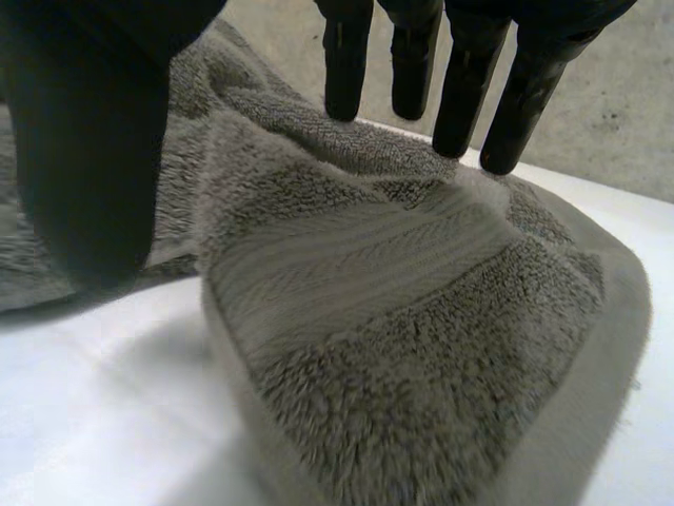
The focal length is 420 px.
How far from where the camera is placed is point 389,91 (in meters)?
0.603

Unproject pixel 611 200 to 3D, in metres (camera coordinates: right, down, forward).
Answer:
(0.320, -0.056, 0.474)

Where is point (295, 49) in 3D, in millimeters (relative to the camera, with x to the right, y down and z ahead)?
(-60, -318, 656)

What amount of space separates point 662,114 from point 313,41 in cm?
46.9

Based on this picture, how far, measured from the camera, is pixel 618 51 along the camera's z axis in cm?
45.9

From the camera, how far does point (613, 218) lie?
43.6 centimetres

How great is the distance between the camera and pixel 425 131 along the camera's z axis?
59.5 centimetres

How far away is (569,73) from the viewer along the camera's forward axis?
0.487 m

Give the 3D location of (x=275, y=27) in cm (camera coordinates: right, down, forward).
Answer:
(-9.3, -35.6, 66.3)

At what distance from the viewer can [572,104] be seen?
1.629ft

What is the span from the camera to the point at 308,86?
0.666 m

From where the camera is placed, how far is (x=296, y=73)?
0.670 meters

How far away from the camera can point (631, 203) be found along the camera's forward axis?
0.470 meters

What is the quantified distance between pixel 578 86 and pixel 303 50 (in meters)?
0.394
